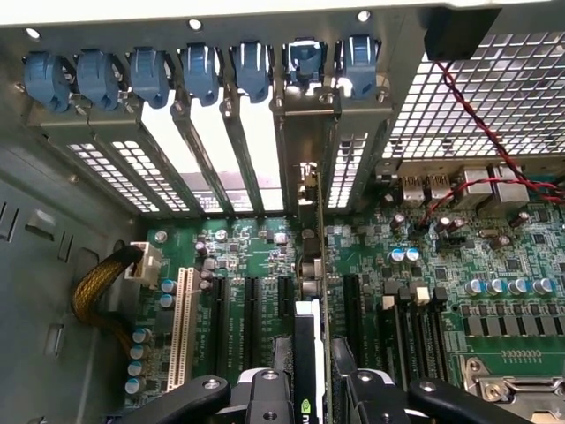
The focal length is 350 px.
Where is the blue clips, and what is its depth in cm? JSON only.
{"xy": [252, 71], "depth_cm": 12.8}
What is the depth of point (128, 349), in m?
0.207
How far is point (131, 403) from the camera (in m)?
0.199
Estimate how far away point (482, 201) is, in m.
0.221
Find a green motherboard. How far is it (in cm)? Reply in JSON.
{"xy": [530, 256], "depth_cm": 22.0}
